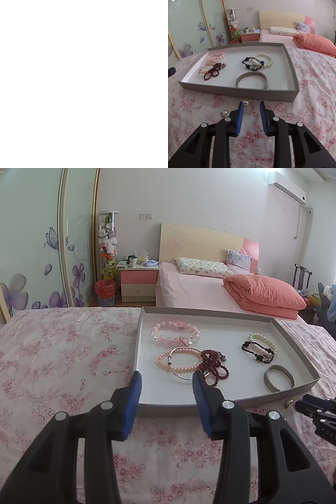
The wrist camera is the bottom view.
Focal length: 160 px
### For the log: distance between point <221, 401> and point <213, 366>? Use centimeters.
15.9

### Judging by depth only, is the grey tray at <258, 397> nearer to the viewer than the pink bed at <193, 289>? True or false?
true

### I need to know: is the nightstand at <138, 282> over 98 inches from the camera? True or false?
false

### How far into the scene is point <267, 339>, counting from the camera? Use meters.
0.305

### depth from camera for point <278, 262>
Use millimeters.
2063

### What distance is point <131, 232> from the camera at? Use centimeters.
170.9

